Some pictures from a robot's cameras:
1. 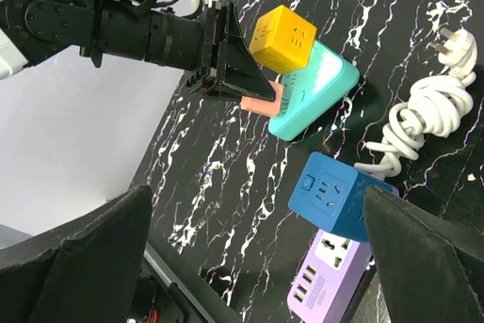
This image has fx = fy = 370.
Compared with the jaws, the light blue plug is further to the right in the image.
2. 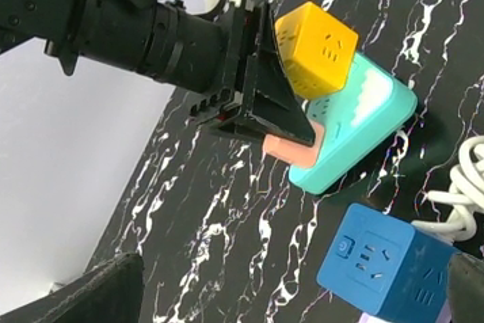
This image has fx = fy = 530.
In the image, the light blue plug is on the right.
